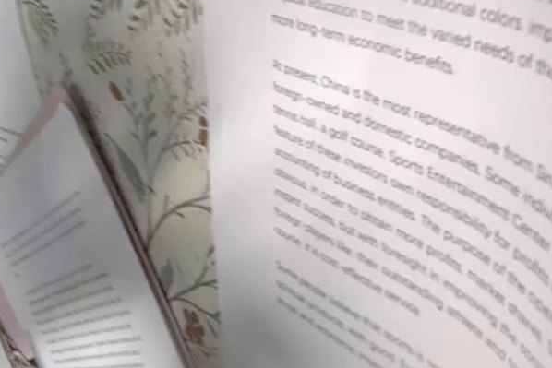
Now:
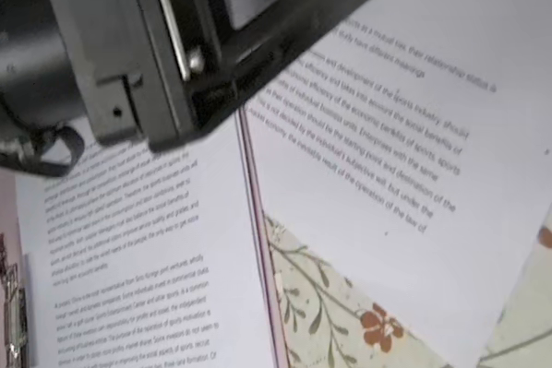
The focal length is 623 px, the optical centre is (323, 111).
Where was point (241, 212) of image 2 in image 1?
[166, 343]
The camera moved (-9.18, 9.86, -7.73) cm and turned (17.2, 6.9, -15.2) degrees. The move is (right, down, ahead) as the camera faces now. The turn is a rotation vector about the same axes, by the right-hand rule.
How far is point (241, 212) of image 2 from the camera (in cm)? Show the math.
In image 1: (166, 343)
Lens distortion: small, but non-square pixels can throw off triangulation
Depth by eye ≈ 30.2 cm
